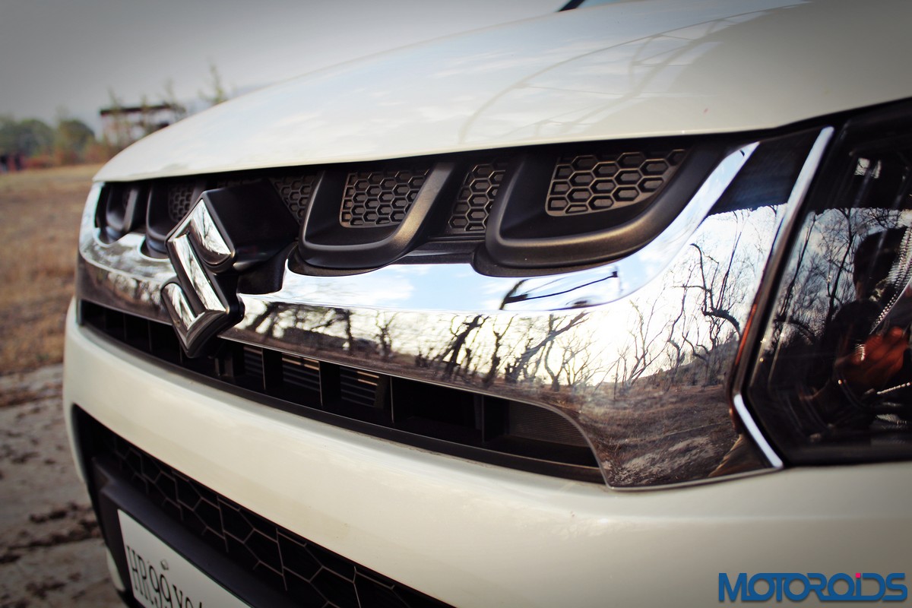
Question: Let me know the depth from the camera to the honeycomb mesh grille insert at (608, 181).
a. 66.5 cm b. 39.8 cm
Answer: a

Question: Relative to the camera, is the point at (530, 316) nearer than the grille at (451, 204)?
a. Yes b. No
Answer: a

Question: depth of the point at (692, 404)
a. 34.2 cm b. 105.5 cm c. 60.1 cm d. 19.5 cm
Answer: c

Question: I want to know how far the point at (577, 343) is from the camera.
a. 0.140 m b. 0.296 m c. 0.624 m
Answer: c

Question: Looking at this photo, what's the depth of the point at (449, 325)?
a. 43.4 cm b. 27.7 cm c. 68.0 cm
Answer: c

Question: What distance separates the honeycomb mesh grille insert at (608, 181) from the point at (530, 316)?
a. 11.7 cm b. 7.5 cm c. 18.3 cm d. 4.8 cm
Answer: a

